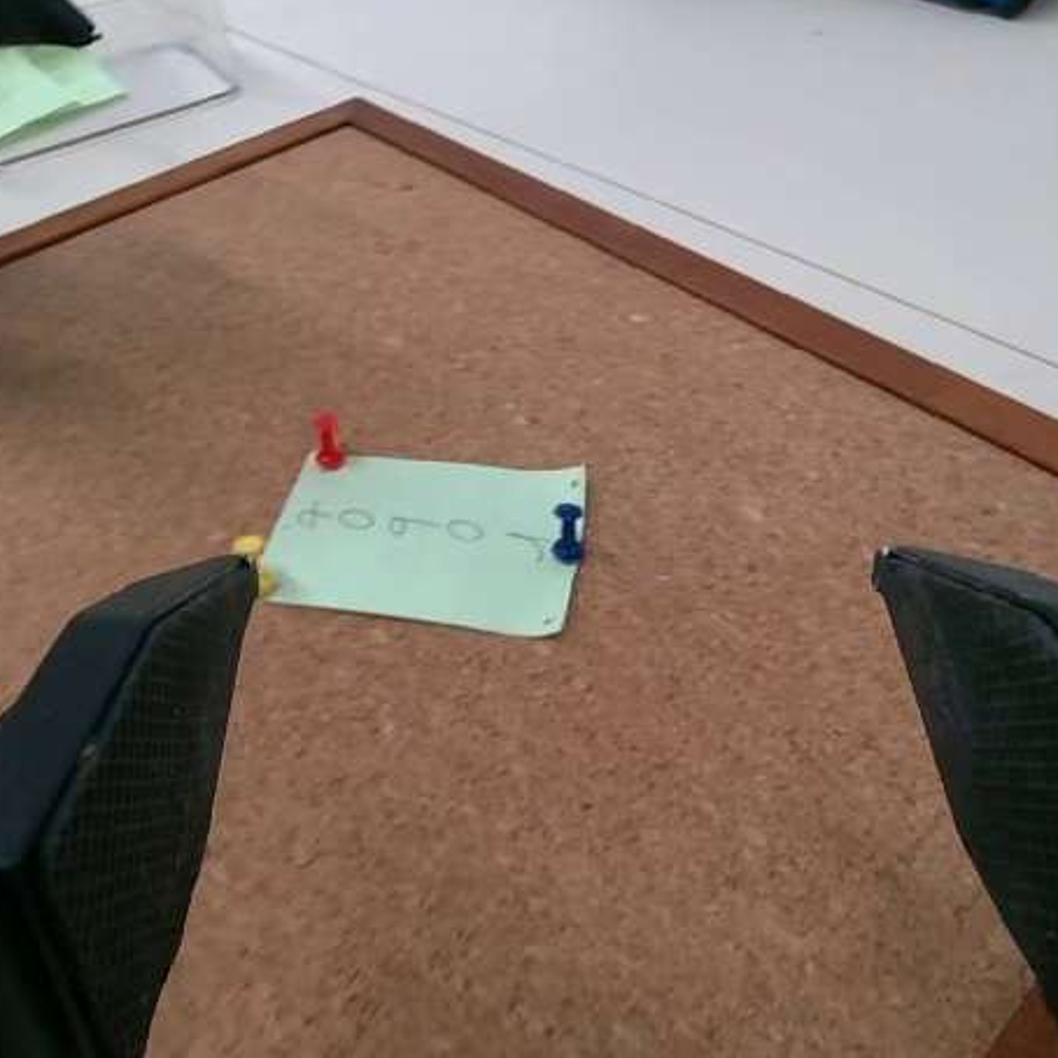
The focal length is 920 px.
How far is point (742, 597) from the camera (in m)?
0.21
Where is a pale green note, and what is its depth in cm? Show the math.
Location: (411, 539)
Opposite edges: (272, 538), (549, 551)
Span in the image = √((549 − 272)² + (551 − 538)²) = 277 px
Physical span ≈ 6.9 cm
Depth = focal length × physical span / span in the image = 920 × 6.9 / 277 = 22.9 cm
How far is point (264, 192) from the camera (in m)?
0.36
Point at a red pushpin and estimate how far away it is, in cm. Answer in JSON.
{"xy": [329, 450], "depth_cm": 24.4}
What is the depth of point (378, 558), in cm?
22.1
